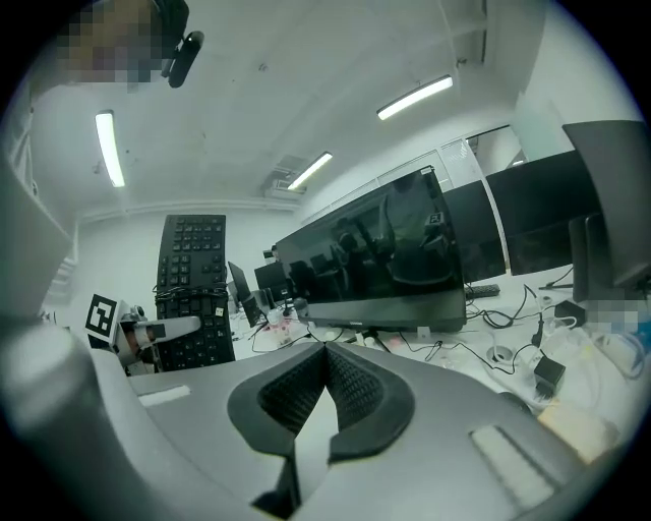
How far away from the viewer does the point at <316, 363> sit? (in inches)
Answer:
About 3.6 in from the camera.
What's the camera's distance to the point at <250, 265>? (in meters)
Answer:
It's about 3.236 m away.
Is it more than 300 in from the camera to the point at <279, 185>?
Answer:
No
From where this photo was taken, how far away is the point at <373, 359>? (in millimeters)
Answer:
Roughly 76 mm from the viewpoint.
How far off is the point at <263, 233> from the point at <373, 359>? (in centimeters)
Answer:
roughly 397.8 cm
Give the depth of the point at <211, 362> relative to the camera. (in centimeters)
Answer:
Close to 18.9 cm.
